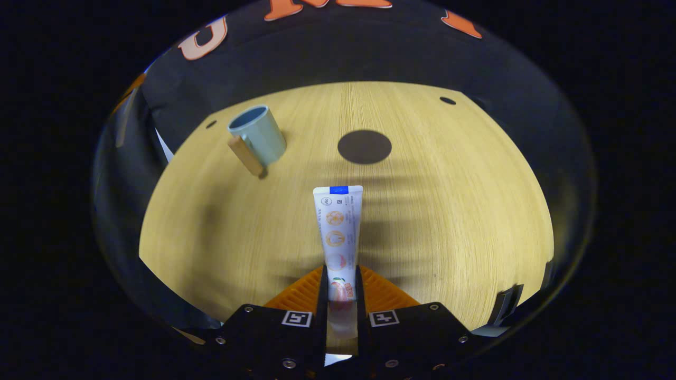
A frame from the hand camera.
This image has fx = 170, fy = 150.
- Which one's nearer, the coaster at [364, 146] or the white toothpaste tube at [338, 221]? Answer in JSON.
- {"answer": "white toothpaste tube"}
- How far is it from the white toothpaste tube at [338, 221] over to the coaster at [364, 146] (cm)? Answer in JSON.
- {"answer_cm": 19.2}
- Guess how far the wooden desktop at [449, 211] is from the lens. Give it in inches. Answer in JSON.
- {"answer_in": 7.3}
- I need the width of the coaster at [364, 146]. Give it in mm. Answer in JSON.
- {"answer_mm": 89}
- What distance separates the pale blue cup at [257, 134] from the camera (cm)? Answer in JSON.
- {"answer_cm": 21.4}
